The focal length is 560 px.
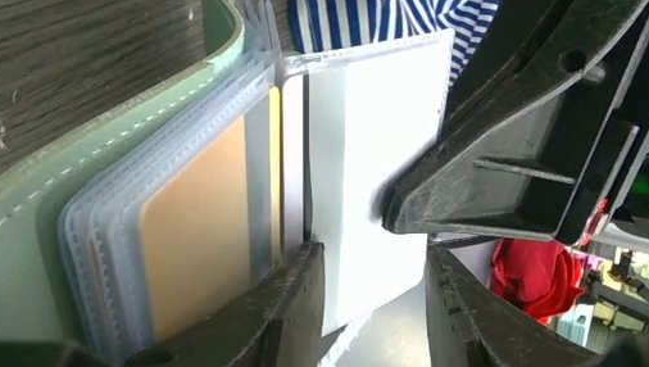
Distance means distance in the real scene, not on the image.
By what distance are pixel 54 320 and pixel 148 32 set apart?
0.385 ft

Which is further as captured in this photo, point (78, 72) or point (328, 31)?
point (328, 31)

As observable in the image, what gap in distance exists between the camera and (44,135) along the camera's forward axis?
0.171 m

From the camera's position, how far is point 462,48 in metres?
0.370

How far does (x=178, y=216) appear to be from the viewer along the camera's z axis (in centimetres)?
10.9

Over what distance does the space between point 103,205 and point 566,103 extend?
157 millimetres

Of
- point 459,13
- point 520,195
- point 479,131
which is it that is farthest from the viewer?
point 459,13

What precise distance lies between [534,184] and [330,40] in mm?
119

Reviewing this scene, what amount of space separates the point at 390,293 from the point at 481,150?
0.059 meters

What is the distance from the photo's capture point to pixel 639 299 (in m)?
1.217

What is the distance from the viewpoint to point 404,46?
14.4cm

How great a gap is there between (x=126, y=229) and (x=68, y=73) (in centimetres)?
9.3

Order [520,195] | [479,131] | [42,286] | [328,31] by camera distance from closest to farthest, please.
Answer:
[42,286] < [479,131] < [520,195] < [328,31]

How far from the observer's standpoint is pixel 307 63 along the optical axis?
5.08 inches

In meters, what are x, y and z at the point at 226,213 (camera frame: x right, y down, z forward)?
(-0.020, 0.006, 0.120)

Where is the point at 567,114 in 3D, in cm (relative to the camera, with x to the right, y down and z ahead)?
(8.6, -2.4, 18.9)

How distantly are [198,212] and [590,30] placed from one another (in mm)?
136

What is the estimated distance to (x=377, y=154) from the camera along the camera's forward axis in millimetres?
153

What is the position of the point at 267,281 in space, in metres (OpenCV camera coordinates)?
(-0.011, 0.020, 0.113)

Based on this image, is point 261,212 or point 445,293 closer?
point 445,293

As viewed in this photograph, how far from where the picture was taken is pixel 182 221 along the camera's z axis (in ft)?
0.361

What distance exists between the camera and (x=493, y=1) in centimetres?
37.0

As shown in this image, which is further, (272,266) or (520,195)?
(520,195)
